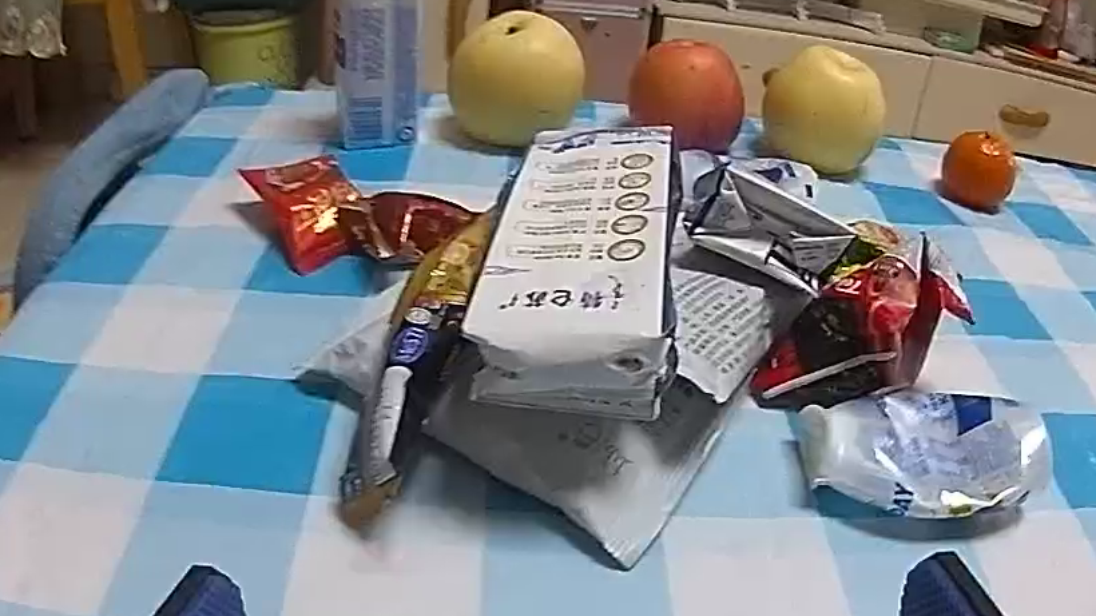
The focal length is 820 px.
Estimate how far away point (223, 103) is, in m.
0.52
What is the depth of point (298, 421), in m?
0.28
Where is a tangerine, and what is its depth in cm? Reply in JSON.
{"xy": [976, 170], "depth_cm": 47.6}
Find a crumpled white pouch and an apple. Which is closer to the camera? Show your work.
Crumpled white pouch: pixel (932, 453), depth ≈ 26.7 cm
Apple: pixel (687, 95), depth ≈ 46.4 cm
Compare the depths: 26.7 < 46.4
Answer: crumpled white pouch
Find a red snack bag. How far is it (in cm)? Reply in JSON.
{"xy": [861, 324], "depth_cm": 28.3}
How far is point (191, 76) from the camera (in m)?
0.52
